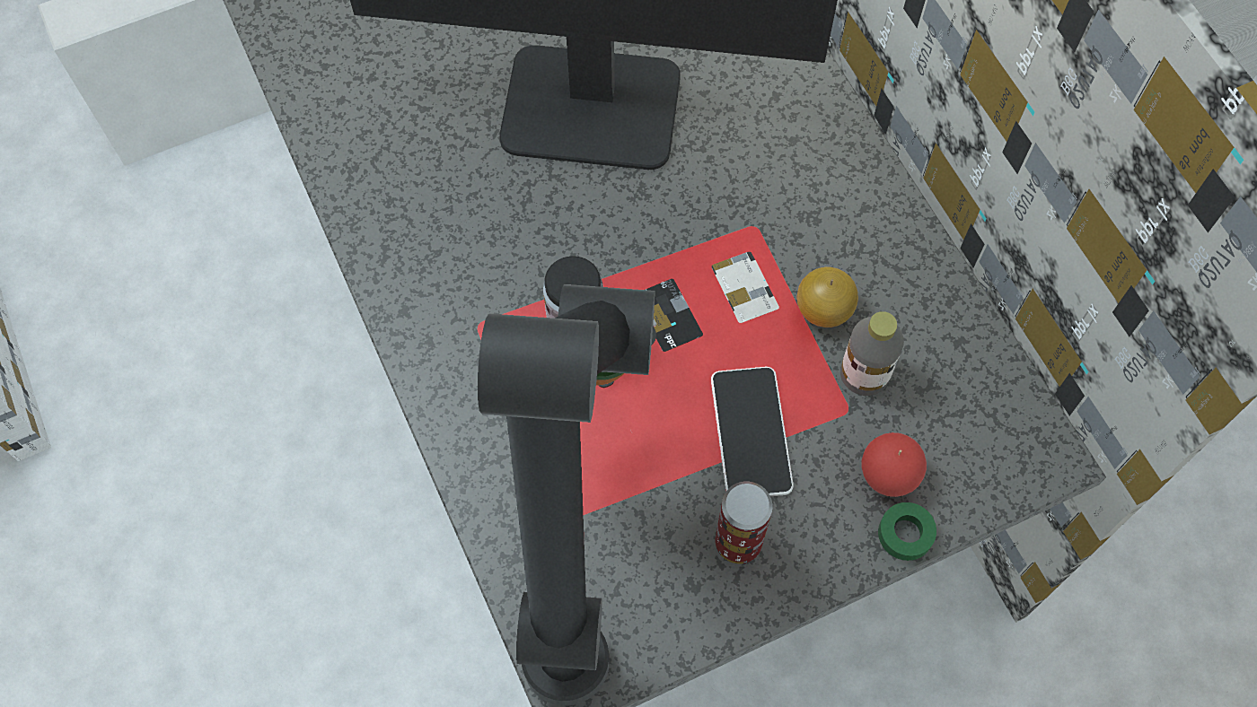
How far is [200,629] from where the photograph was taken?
2422 mm

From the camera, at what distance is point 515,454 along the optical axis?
3.471 feet

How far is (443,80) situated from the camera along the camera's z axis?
1838mm

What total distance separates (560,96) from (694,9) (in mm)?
273

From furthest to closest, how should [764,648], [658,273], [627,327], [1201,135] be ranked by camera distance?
[764,648], [658,273], [1201,135], [627,327]

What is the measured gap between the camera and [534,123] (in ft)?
5.897

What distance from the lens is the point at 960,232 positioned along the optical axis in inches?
79.10

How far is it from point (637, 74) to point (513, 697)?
111.3cm

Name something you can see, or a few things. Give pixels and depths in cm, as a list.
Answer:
- bottle (872, 354): 156.0 cm

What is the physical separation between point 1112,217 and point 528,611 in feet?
2.675

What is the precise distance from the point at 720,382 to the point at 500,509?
0.297 m

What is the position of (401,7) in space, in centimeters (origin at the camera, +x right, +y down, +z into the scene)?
(-27.1, -41.3, 167.0)

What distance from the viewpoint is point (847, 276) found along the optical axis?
1.649m

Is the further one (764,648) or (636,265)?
(764,648)

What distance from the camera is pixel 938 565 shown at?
246.6 centimetres

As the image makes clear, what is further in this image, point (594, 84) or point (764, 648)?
point (764, 648)

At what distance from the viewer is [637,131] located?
179.2 centimetres

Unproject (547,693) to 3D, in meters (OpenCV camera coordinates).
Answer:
(-0.085, 0.357, 1.470)
